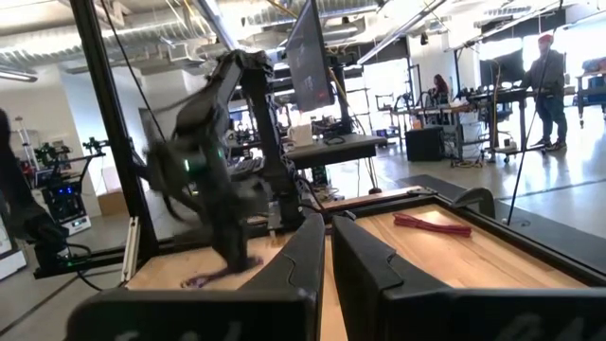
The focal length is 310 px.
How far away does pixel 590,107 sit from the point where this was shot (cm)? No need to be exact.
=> approx. 487 cm
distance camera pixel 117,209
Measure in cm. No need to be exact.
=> approx. 483 cm
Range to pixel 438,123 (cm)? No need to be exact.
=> approx. 491 cm
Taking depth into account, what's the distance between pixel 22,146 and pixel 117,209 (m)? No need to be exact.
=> approx. 1.55 m
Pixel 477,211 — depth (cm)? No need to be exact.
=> approx. 63 cm
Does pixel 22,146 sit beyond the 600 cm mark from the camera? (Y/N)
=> N
